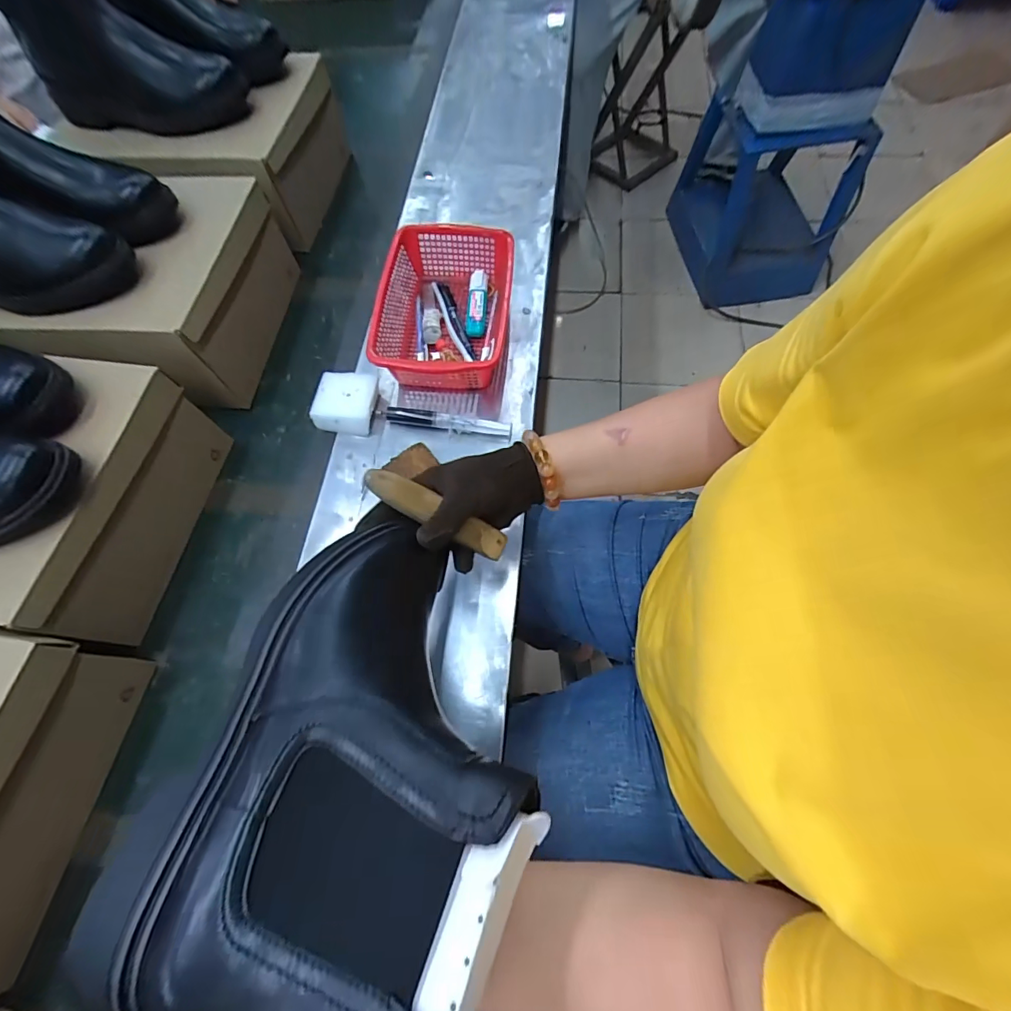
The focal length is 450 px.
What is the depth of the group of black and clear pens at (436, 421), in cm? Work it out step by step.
Edges: (379, 413), (509, 430)
Physical size: about 15.0 cm
Size in pixels = sqrt((509 - 379)^2 + (430 - 413)^2) = 131 px
Depth = focal length * physical size / size in pixels = 450 * 15.0 / 131 = 51.5 cm
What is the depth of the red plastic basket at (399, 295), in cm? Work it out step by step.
Edges: (439, 223), (439, 390)
Physical size: about 20.4 cm
Size in pixels = 390 - 223 = 167 px
Depth = focal length * physical size / size in pixels = 450 * 20.4 / 167 = 55.0 cm
